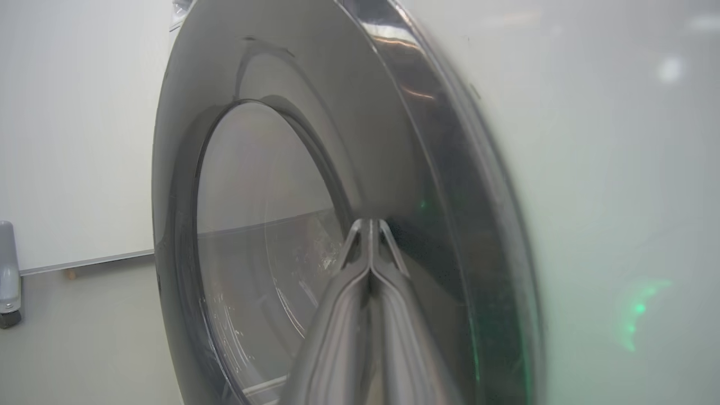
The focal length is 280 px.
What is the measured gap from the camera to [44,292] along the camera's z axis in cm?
73.0

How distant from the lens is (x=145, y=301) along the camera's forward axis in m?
0.772

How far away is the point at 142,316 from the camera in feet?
2.359

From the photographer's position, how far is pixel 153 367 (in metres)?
0.591

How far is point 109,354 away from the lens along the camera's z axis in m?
0.595

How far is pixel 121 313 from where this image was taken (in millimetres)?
714

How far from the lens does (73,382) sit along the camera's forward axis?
517mm
